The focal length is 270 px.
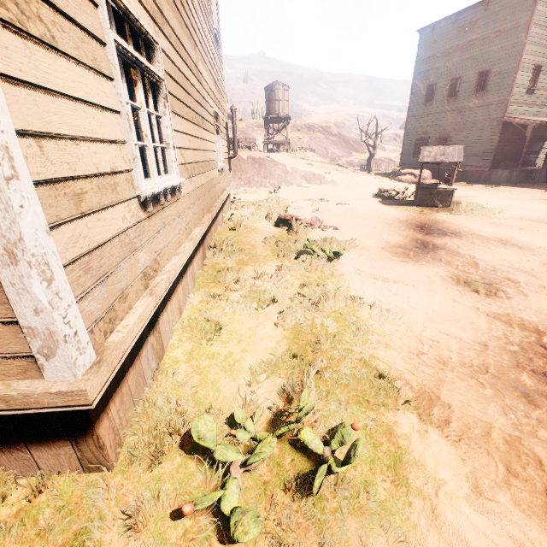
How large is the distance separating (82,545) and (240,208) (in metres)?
11.3

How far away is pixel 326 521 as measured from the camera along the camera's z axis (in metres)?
1.74

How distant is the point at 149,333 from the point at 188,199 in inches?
90.1

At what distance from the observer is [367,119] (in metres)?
69.1

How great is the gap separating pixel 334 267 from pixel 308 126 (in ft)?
169

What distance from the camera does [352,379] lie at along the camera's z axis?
272 centimetres

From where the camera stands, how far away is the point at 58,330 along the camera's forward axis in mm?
1391

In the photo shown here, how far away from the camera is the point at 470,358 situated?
10.2 feet

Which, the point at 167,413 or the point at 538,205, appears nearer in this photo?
the point at 167,413

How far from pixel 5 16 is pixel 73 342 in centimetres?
151

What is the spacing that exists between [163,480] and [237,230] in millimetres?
6768

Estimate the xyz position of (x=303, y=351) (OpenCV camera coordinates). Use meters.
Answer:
(0.36, 0.93, 3.24)

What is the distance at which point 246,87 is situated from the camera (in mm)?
71875

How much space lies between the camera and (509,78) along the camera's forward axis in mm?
17344

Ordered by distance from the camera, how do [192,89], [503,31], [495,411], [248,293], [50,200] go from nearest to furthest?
[50,200] → [495,411] → [248,293] → [192,89] → [503,31]

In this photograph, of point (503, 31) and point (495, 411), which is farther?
point (503, 31)

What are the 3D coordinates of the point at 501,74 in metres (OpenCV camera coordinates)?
(14.76, -12.87, 17.72)

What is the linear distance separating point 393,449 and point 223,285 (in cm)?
353

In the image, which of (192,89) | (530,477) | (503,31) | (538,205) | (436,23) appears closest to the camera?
(530,477)

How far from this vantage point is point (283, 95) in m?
27.9

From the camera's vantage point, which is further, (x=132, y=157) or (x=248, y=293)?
(x=248, y=293)

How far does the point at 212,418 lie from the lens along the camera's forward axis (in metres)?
2.02

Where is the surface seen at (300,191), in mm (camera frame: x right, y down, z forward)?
(1666, -5050, 16922)
